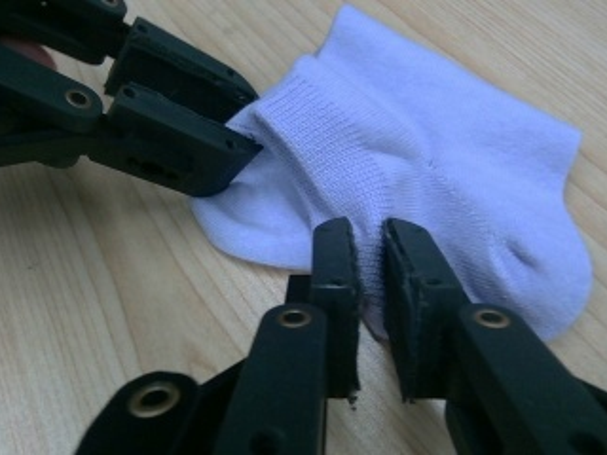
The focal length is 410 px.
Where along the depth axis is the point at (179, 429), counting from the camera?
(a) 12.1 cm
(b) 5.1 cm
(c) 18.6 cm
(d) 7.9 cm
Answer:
b
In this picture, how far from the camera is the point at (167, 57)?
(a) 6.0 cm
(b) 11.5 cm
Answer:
b
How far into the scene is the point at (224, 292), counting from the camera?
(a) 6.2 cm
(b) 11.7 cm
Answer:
b
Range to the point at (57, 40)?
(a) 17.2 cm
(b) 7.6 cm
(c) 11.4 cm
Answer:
c
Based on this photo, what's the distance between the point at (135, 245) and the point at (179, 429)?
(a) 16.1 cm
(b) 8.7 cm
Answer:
b
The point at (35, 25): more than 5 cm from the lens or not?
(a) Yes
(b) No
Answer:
a
